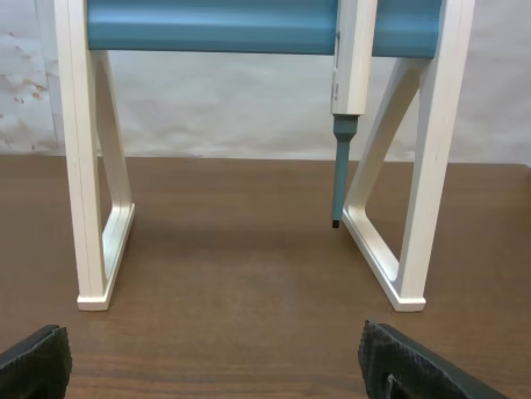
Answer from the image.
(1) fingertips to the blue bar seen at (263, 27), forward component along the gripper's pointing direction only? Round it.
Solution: ~24 centimetres.
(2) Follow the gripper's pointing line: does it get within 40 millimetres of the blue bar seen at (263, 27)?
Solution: No.
